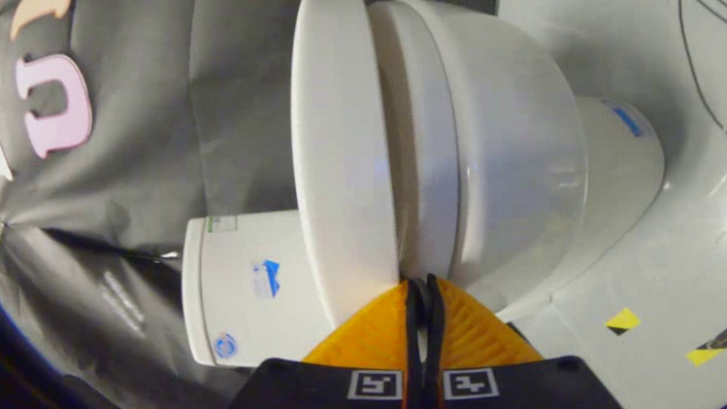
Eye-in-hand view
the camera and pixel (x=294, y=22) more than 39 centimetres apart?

yes

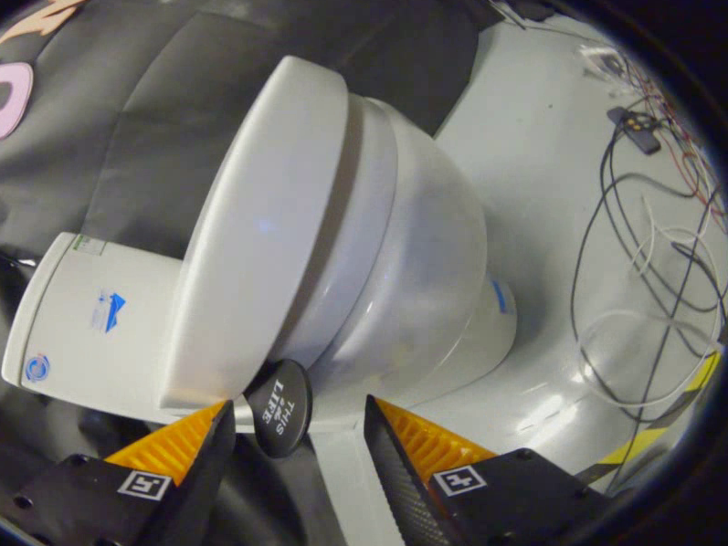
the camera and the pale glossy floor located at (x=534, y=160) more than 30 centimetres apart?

yes

